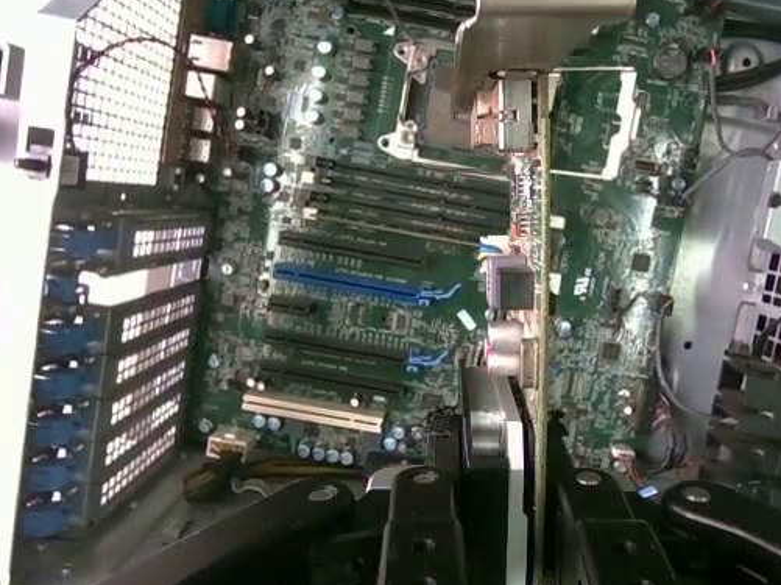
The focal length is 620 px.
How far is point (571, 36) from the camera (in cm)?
10.4
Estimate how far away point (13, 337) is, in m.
0.229
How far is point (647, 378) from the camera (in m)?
0.389
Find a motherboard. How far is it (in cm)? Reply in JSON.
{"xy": [365, 200], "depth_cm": 37.5}
